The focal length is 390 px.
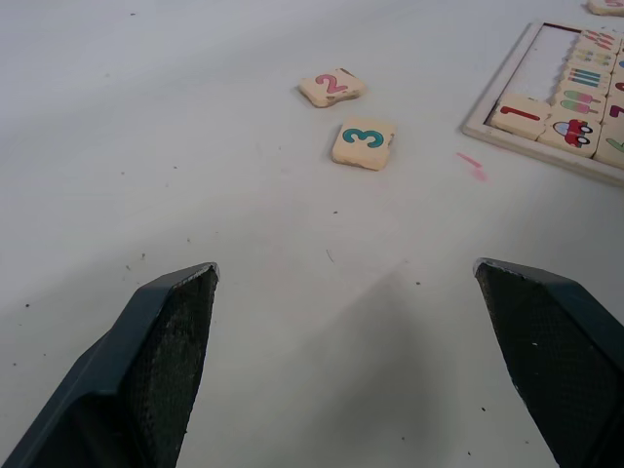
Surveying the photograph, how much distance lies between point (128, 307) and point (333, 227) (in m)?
0.102

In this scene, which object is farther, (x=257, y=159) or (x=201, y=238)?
(x=257, y=159)

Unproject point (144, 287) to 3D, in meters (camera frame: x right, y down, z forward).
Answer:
(-0.033, 0.011, 0.075)

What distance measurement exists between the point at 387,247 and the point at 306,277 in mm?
36

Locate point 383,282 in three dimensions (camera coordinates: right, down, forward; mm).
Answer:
(26, 19, 142)

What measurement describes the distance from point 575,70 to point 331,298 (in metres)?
0.250

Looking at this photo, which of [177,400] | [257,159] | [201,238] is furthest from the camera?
[257,159]

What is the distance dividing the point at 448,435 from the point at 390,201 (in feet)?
0.320

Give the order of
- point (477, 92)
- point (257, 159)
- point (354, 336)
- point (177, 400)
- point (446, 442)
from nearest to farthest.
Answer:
point (177, 400), point (446, 442), point (354, 336), point (257, 159), point (477, 92)

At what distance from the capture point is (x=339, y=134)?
7.82 inches

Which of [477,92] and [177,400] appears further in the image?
[477,92]

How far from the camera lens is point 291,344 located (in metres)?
0.125

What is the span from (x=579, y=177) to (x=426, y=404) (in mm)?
147

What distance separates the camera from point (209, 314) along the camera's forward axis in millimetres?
94

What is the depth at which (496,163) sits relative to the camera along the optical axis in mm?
195

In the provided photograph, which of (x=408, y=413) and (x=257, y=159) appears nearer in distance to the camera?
(x=408, y=413)

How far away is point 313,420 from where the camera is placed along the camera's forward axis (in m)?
0.109

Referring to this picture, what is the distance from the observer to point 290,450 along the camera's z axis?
10.3 centimetres

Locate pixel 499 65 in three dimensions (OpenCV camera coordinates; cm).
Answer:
(13.1, -11.6, 26.7)

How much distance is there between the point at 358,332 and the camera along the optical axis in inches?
5.05

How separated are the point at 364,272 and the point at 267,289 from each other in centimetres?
3.7

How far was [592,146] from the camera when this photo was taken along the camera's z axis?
0.656ft

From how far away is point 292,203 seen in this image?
0.170 metres
